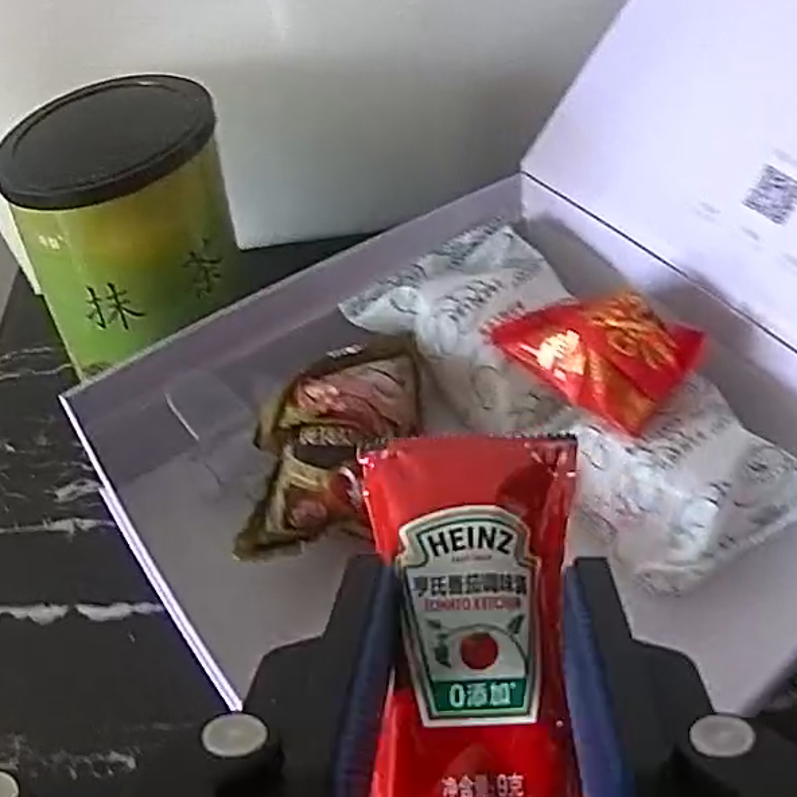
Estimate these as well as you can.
Hey, quick question: would the small red packet @ 602,349 be narrow enough for the gripper if the fingers open to 100 mm?
1. Yes
2. No
=> 1. Yes
Should the green tea tin @ 123,218 be moved right or left so that it lands in the horizontal middle of the photo?
1. left
2. right
=> 2. right
To bring the white wrapped packet @ 667,485 to the brown snack packet @ 323,467, is the motion to the right or to the left in the image?
1. left
2. right
=> 1. left
In the camera image, is the small red packet @ 602,349 up or down from the open white box @ 182,556?
1. up
2. down
=> 1. up
If the green tea tin @ 123,218 marks the destination, how far should the open white box @ 182,556 travel left/right, up/down and forward/back as the camera sees it?
1. left 10 mm; up 120 mm; back 28 mm
2. left 10 mm; down 120 mm; back 28 mm
=> 1. left 10 mm; up 120 mm; back 28 mm
In this wrist photo, which way must the small red packet @ 602,349 be shifted sideways to sit at the horizontal centre?
1. left
2. right
=> 1. left
